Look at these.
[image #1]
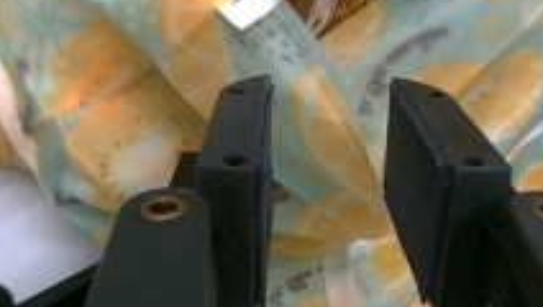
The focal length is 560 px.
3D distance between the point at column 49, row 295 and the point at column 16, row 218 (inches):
4
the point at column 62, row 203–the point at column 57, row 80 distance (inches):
1
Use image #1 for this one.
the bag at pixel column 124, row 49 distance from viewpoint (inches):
5
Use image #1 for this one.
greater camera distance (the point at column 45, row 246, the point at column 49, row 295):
point at column 45, row 246
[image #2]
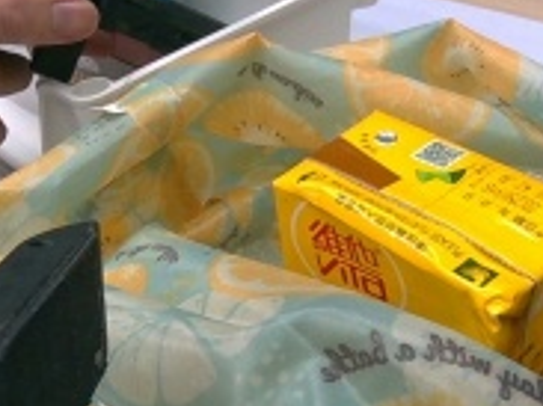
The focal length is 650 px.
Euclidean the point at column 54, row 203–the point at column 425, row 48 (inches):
6
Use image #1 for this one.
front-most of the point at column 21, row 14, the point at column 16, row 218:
point at column 21, row 14
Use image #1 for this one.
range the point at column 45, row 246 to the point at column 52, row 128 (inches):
2
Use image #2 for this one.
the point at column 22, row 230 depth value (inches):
7
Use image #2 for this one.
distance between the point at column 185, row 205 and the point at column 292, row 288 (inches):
4
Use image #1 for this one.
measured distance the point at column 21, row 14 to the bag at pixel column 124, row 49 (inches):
1
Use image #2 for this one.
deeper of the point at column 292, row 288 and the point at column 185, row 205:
point at column 185, row 205
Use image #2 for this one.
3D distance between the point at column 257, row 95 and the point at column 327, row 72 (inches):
1
